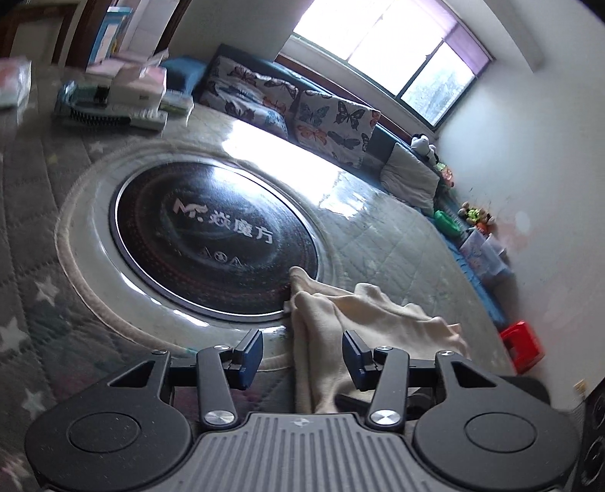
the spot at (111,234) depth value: 20.1 cm
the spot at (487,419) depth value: 4.9 cm
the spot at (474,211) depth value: 222.4 cm
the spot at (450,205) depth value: 239.9 cm
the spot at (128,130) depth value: 31.5 cm
